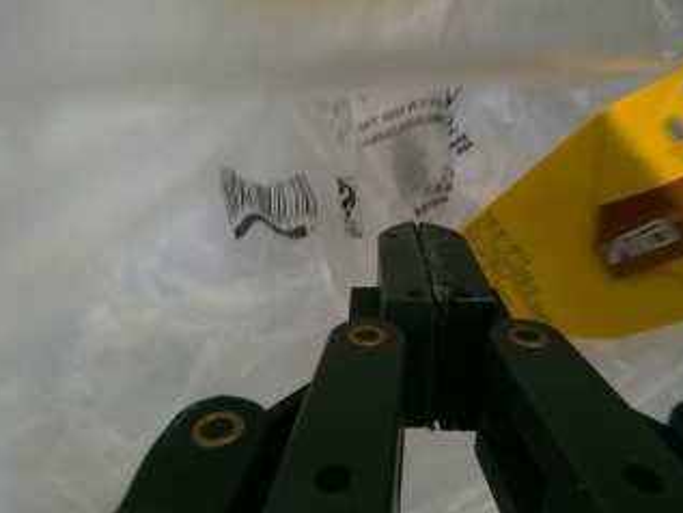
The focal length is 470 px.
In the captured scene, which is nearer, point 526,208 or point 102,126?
point 526,208

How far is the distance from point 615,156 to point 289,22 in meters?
0.16

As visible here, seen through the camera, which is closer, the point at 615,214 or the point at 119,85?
the point at 615,214

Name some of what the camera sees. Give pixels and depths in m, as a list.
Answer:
- carton [658,203]: 0.075 m
- bag [130,322]: 0.150 m

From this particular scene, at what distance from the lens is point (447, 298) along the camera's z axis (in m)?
0.08

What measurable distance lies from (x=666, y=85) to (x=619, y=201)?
0.02 metres

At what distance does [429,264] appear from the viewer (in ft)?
0.31

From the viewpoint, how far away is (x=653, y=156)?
2.91 inches

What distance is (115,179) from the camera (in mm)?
165

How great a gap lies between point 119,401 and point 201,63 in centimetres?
13.0

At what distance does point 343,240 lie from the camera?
0.17 m

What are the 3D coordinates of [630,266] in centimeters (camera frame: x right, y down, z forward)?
(5.5, 0.2, 8.5)

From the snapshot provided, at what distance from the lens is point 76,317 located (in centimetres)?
14.9

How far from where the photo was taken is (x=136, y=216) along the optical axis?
16.2cm

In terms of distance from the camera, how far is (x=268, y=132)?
0.18 meters

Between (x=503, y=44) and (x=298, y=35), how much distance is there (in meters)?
0.10

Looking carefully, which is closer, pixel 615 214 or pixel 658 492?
pixel 658 492

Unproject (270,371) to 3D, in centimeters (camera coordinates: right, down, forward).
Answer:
(-2.2, 3.7, 15.1)
